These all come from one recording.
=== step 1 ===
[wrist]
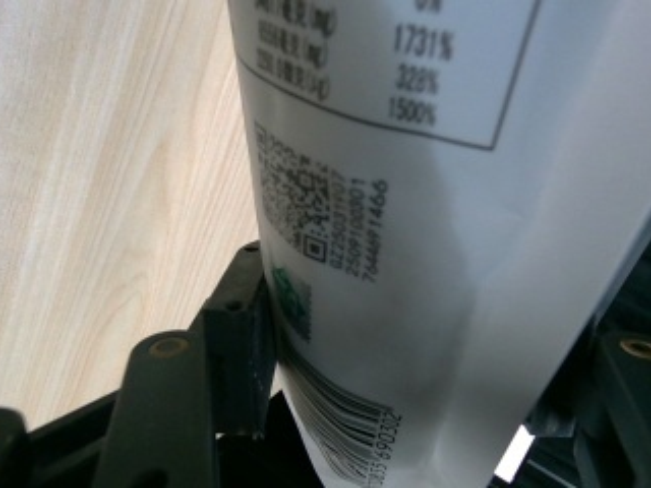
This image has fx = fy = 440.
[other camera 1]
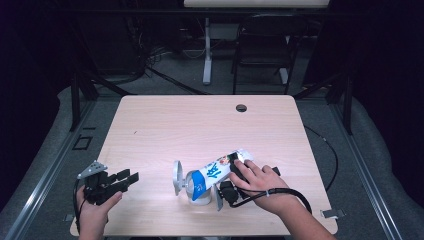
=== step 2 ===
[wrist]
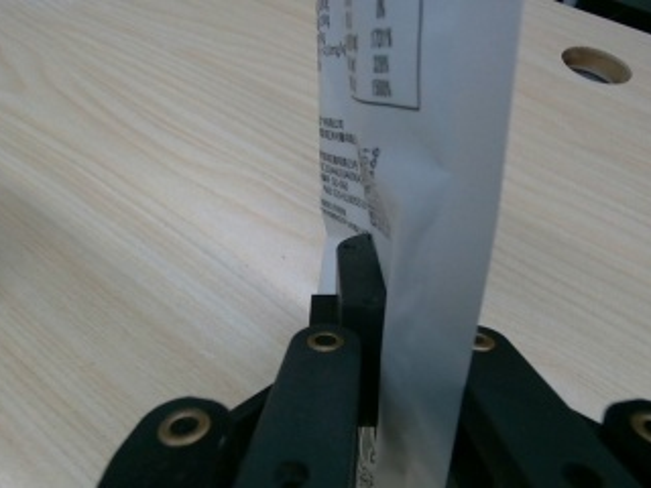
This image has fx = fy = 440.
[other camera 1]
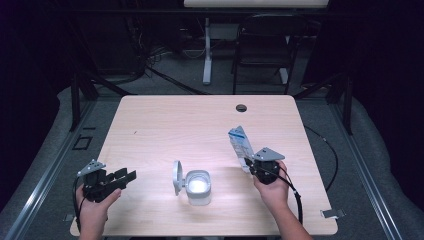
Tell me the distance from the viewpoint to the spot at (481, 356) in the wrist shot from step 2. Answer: 0.072 meters
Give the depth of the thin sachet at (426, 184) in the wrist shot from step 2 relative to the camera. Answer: 0.055 meters
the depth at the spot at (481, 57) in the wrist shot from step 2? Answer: 0.046 meters
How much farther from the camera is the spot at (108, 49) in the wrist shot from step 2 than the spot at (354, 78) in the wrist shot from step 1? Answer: 0.229 meters
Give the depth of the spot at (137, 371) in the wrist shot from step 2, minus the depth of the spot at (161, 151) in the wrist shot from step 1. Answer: -0.055 meters
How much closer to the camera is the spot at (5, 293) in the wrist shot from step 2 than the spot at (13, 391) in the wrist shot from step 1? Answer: 0.030 meters
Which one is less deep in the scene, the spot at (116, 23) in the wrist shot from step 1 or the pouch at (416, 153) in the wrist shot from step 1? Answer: the pouch at (416, 153) in the wrist shot from step 1
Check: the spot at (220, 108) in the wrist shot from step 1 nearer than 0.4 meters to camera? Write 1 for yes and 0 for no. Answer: 1
